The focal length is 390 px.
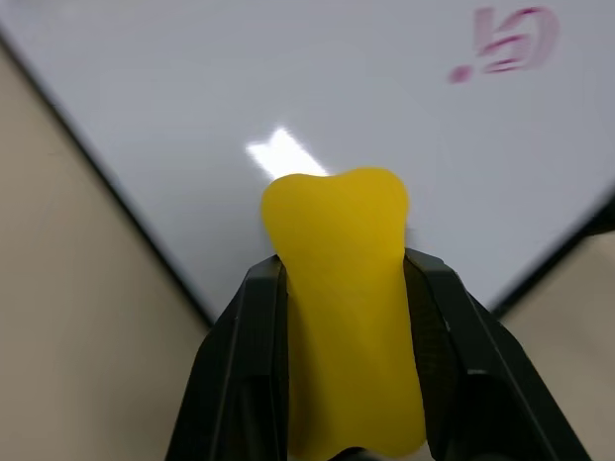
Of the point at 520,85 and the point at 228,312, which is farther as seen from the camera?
the point at 520,85

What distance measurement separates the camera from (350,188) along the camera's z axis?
0.10m

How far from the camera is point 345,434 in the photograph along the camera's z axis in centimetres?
8.4

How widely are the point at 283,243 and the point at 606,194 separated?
9.3cm

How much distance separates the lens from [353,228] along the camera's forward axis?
0.09 m

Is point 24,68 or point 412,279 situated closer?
point 412,279

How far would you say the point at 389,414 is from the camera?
3.30 inches

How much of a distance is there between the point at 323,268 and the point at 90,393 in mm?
67

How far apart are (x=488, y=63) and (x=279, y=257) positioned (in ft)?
0.31

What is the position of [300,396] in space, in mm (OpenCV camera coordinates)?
(-2, 37, 87)

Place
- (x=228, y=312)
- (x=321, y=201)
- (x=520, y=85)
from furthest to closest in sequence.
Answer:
1. (x=520, y=85)
2. (x=321, y=201)
3. (x=228, y=312)

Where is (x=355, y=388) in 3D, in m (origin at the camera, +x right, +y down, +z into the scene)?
(0.010, 0.035, 0.086)

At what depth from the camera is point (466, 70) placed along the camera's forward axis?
12.5 centimetres

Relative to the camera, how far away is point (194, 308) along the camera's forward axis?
11.3 cm

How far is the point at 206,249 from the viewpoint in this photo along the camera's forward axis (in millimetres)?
117

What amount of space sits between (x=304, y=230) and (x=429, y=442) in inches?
2.02

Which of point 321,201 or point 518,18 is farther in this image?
point 518,18

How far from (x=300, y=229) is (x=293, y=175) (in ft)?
0.05

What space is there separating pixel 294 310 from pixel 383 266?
0.076 ft

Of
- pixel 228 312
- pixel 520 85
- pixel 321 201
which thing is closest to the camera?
pixel 228 312

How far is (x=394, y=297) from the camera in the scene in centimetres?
9.0

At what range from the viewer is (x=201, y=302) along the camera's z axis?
0.372 feet

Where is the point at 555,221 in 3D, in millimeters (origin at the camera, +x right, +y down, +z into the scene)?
(70, -3, 109)
